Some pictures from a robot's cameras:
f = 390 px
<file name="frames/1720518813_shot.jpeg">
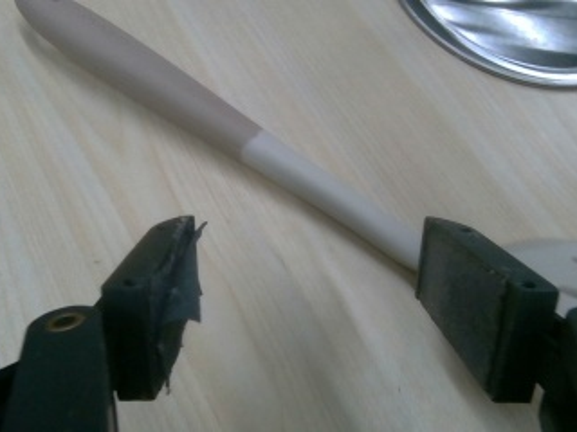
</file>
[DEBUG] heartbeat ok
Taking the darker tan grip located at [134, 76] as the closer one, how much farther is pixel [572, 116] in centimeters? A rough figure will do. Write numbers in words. four centimetres
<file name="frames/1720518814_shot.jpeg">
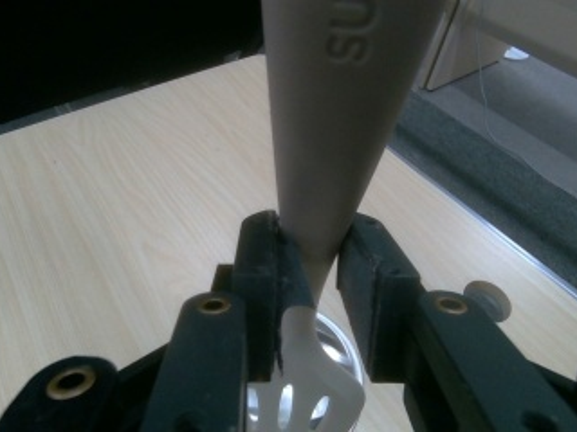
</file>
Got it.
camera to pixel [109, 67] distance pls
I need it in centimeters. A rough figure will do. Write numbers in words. sixty-seven centimetres
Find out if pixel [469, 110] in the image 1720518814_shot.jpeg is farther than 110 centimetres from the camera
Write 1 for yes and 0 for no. 1
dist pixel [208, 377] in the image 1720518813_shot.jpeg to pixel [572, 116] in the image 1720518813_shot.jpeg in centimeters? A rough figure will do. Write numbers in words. nineteen centimetres
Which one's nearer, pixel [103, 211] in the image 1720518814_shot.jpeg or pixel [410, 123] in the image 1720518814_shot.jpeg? pixel [103, 211] in the image 1720518814_shot.jpeg
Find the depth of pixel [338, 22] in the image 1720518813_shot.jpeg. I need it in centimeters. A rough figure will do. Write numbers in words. eighteen centimetres
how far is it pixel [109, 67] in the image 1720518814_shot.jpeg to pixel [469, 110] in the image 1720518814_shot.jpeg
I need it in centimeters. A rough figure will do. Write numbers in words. one hundred seventy-two centimetres
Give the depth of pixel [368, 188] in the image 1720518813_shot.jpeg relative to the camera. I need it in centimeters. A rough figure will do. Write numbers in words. sixteen centimetres
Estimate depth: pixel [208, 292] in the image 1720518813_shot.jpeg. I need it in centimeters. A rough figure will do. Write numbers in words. fourteen centimetres
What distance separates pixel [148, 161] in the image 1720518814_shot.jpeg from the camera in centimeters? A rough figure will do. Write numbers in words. fifty-two centimetres
